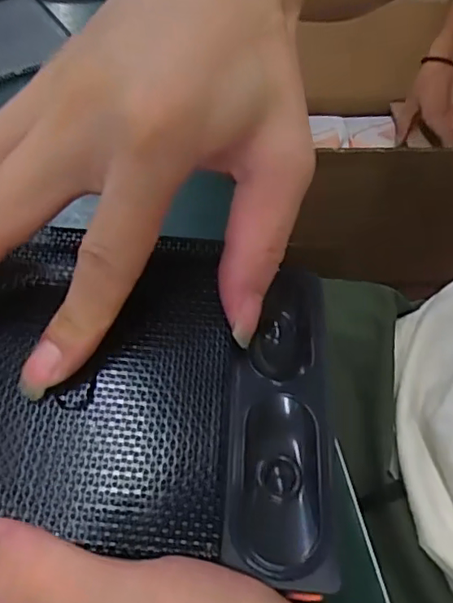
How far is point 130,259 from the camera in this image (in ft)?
0.549

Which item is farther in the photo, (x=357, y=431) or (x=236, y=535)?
(x=357, y=431)

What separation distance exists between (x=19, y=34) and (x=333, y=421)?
0.388 metres

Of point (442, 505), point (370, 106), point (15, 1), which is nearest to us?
point (442, 505)

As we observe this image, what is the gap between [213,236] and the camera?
0.212m

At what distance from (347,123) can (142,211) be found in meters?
0.815

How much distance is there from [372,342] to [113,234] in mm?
359

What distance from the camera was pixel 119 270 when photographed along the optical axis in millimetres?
168

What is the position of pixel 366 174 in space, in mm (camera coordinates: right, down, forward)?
(155, -142, 624)

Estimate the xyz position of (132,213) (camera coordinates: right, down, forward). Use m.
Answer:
(-0.028, -0.026, 0.163)

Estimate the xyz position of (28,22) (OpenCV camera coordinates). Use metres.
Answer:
(-0.156, -0.220, 0.424)

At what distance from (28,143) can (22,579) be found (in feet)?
0.390

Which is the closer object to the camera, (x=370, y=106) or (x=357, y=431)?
(x=357, y=431)

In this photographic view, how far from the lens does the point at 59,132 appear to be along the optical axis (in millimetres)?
161

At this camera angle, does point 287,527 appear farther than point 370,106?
No

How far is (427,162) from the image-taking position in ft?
2.026

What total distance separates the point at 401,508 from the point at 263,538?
27.3cm

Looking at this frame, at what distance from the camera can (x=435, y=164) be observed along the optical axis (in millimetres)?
620

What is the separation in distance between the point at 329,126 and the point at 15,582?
85.8 centimetres

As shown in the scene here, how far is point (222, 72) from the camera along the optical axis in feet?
0.562

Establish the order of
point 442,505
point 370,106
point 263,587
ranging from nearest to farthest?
point 263,587 < point 442,505 < point 370,106

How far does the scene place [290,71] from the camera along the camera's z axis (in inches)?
7.36

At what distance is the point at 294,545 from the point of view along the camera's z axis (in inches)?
6.60
